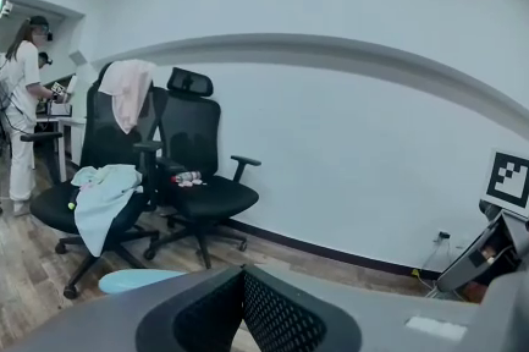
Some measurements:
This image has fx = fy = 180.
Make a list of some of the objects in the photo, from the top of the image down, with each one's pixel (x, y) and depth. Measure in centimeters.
pink cloth: [128, 82]; 88.0 cm
black office chair: [189, 122]; 121.4 cm
black office chair: [104, 144]; 90.9 cm
light blue cloth: [105, 191]; 68.5 cm

